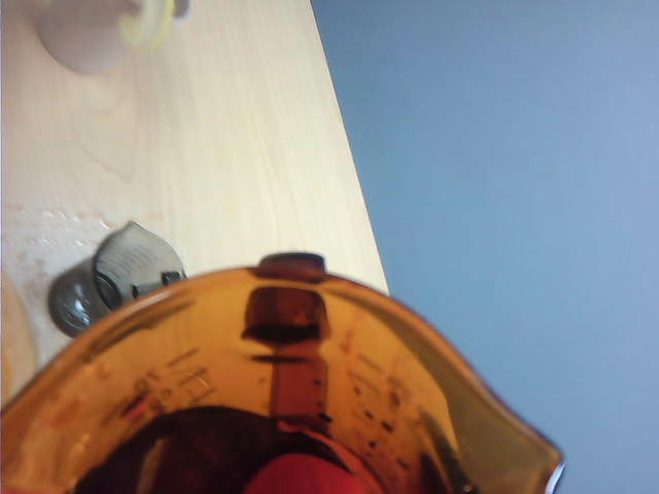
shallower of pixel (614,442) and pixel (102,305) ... Pixel (102,305).
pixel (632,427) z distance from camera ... 49 centimeters.
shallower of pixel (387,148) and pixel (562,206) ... Pixel (562,206).
